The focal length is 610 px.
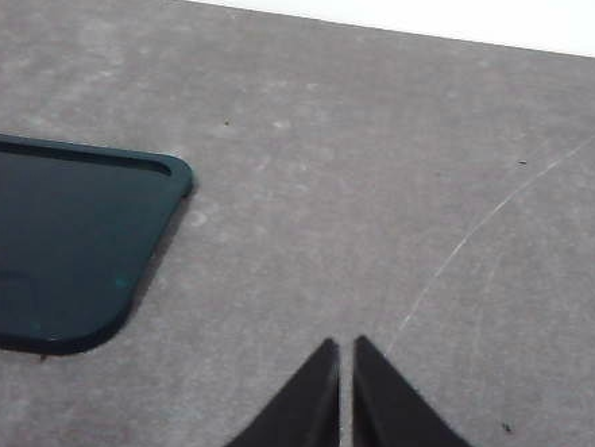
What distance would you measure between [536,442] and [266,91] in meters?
0.354

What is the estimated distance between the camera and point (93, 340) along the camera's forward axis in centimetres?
27.0

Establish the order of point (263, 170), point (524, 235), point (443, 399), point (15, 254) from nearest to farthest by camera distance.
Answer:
point (443, 399)
point (15, 254)
point (524, 235)
point (263, 170)

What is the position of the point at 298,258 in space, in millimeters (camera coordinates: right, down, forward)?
(1, 19, 330)

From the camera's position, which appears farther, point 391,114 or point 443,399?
point 391,114

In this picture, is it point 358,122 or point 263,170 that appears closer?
point 263,170

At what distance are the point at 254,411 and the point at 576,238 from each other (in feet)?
0.776

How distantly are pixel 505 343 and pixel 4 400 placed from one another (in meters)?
0.217

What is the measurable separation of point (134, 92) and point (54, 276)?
0.223 metres

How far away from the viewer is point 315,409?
0.302 ft

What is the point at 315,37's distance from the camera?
0.635 metres

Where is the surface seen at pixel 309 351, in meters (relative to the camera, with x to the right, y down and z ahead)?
(0.006, 0.058, 0.276)

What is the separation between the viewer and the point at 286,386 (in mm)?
100

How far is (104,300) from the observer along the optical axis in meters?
0.287

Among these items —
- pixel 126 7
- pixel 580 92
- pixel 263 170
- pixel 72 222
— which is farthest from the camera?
pixel 126 7

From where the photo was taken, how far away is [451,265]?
1.106ft

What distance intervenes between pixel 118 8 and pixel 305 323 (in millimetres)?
481

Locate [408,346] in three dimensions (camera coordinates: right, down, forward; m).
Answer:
(0.052, 0.058, 0.284)

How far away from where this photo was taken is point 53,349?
0.264 meters

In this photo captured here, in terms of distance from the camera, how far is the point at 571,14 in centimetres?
64.3

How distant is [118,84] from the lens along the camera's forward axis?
492 millimetres

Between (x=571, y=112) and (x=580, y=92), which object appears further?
(x=580, y=92)

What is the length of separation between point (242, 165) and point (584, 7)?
460 millimetres
